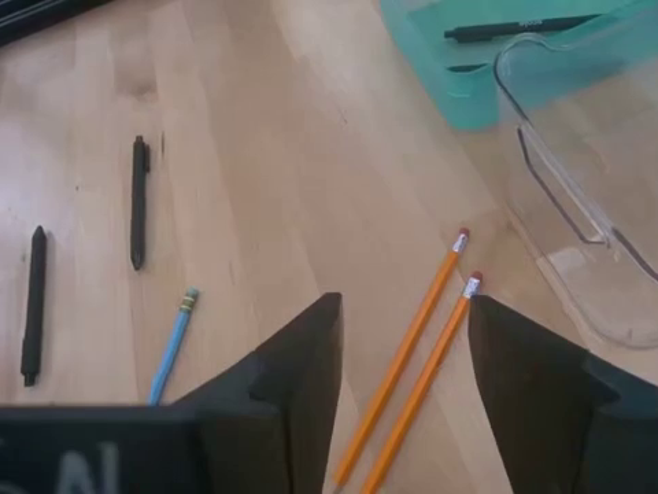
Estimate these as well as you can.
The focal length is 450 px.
Q: A gripper heading camera-left to come level with the blue pencil at pixel column 188, row 301 halts here. Which error is this, overshot or stopped short?
A: stopped short
Q: After rotating the image 180 degrees, does the blue pencil at pixel column 188, row 301 appear to the left of the orange pencil at pixel column 420, row 320?
A: no
